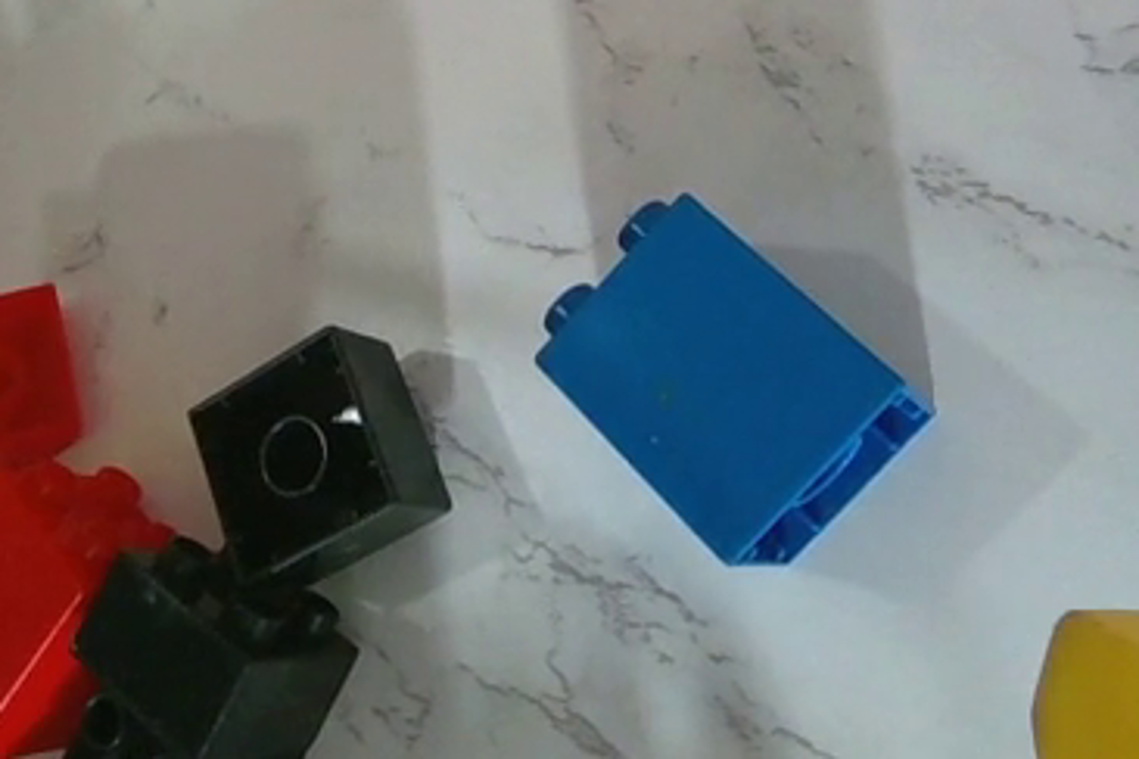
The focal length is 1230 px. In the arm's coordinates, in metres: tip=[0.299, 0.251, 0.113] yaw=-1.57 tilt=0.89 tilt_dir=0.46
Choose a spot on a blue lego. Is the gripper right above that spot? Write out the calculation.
Blue lego: at (739, 377)
Spot straight below the gripper: (770, 652)
Error right in the image ≈ 0.008 m, after correcting for the viewing angle (in raw pixels, the point is left of the landing spot)
Error up in the image ≈ 0.034 m
Image right, in the arm's axes = (cos(yaw), sin(yaw)) = (cos(-1.57), sin(-1.57)) = (0.001, -1.000)
Image up, in the arm's axes = (-sin(yaw), cos(yaw)) = (1.000, 0.001)
Move = error right × image right + error up × image up = 0.008 × (0.001, -1.000) + 0.034 × (1.000, 0.001) = (0.034, -0.008) m
Goal = tip + move = (0.299, 0.251) + (0.034, -0.008) = (0.333, 0.243) m
Distance to move = √(0.034² + (-0.008)²) = 0.035 m
Lined up (within 0.02 m)? 0.035 ≥ 0.02, so no
